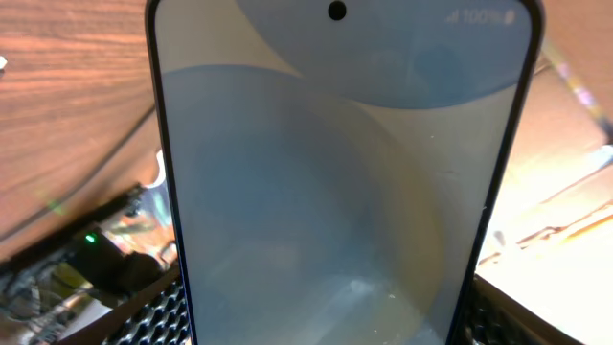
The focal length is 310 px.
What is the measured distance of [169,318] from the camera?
0.257 ft

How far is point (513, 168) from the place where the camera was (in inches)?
32.75

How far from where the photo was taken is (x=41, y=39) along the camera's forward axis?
0.18m

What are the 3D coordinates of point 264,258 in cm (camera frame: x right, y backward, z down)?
(-1.0, -7.6, 2.1)

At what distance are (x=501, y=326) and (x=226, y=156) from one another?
0.236 feet

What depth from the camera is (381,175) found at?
6.8 cm

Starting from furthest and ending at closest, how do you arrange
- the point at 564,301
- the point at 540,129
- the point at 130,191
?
1. the point at 564,301
2. the point at 540,129
3. the point at 130,191

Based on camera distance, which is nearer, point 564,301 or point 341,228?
point 341,228

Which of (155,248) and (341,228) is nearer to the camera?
(341,228)

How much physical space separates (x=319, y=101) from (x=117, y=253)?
1.783ft

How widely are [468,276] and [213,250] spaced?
6.3 cm

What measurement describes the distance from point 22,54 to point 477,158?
0.797ft

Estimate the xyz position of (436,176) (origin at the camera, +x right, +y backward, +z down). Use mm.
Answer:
(28, -67, 1)

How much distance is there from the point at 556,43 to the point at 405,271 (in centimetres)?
86.3

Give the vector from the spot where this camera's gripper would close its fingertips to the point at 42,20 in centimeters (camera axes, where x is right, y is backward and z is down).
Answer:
(-14.8, -7.9, -11.9)

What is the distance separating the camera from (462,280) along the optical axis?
2.98 inches

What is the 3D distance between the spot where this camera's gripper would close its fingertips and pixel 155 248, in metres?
1.29

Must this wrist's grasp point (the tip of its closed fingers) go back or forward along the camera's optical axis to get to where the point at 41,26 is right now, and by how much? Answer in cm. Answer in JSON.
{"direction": "forward", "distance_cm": 8.1}

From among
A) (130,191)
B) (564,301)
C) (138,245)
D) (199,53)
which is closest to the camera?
(199,53)

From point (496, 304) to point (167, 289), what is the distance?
0.258ft

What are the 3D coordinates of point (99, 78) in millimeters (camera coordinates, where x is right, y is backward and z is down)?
(-170, -252, -78)

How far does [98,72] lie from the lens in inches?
9.68

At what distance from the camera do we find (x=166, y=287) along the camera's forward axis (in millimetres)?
77

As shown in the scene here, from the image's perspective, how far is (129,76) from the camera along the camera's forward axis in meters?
0.29

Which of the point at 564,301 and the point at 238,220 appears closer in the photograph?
the point at 238,220

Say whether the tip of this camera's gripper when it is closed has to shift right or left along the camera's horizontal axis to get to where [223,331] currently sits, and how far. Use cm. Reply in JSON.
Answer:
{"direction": "left", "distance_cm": 2.3}

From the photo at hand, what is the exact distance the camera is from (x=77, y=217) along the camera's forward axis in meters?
0.48
